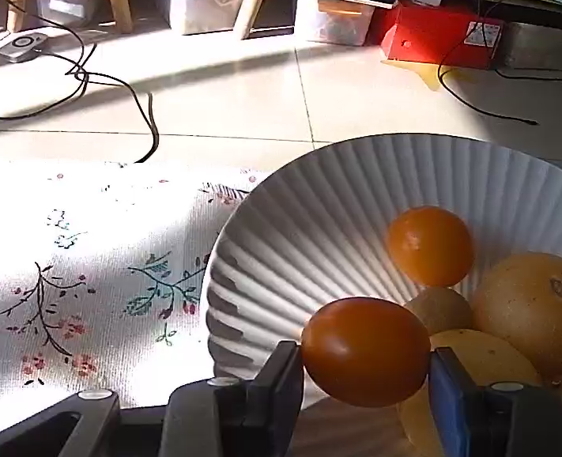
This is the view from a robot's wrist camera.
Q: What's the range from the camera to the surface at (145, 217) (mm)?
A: 244 millimeters
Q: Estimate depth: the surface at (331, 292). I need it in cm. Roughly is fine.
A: 21 centimeters
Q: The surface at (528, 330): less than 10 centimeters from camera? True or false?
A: False
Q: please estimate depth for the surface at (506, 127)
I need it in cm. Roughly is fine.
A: 98 centimeters
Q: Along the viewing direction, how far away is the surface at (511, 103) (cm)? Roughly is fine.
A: 104 centimeters
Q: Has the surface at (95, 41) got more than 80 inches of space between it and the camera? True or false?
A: False
